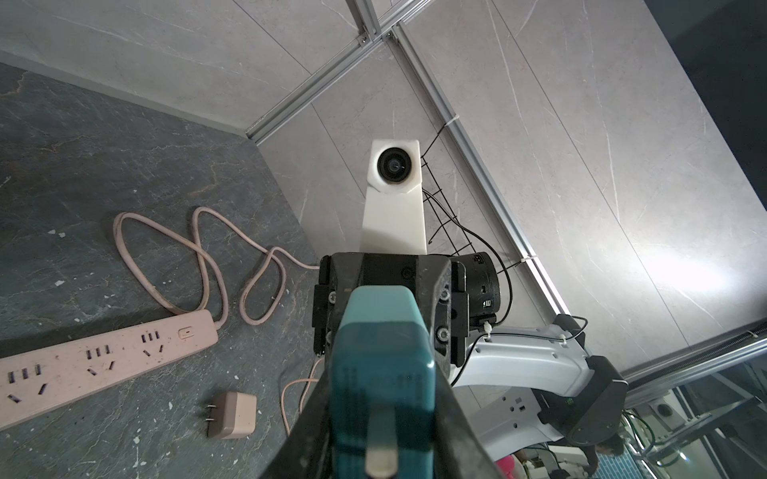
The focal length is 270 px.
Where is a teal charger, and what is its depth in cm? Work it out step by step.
Location: (403, 380)
Endpoints: (330, 382), (435, 382)
Apparent size = 435 - 330 = 105 px
Real size ≈ 2.6 cm
Depth = focal length × real size / apparent size = 270 × 2.6 / 105 = 6.7 cm
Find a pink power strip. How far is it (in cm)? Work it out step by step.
Location: (68, 366)
Endpoints: (90, 336), (110, 386)
Apparent size = √((110 - 90)² + (386 - 336)²) = 54 px
Real size ≈ 4.5 cm
Depth = focal length × real size / apparent size = 270 × 4.5 / 54 = 22.5 cm
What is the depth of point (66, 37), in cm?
35.3
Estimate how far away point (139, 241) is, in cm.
34.3
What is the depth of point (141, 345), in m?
0.268
